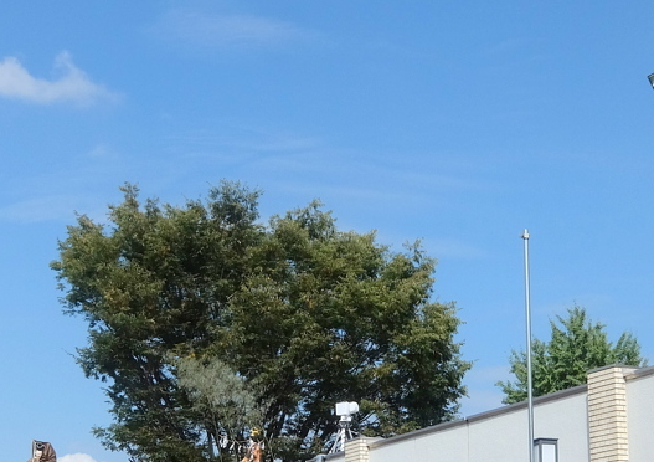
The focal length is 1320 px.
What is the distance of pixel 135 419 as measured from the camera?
4478 cm

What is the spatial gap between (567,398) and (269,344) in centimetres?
2233

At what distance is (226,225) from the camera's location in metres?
48.3

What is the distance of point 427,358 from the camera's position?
152 ft

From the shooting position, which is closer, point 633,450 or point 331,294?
point 633,450

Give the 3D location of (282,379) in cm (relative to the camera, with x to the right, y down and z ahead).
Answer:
(-151, 501, 4448)

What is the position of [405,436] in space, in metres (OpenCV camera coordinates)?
(1.69, 4.46, 28.55)

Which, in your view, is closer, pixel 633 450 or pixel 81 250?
pixel 633 450

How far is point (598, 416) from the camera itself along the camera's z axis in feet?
72.8

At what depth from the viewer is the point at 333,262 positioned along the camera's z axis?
153 feet

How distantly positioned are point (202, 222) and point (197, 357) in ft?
17.4

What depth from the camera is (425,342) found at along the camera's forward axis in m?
45.8

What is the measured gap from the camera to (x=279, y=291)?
45318 millimetres

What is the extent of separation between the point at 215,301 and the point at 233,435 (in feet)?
17.9

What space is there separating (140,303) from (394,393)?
30.8ft

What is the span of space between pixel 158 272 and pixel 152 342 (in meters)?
2.57

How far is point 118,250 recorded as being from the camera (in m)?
47.0

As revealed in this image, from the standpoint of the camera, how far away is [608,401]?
72.3 ft

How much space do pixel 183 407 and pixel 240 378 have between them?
215 centimetres

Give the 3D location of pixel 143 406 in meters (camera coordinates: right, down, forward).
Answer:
(-6.29, 6.01, 45.10)

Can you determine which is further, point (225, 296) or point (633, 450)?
point (225, 296)
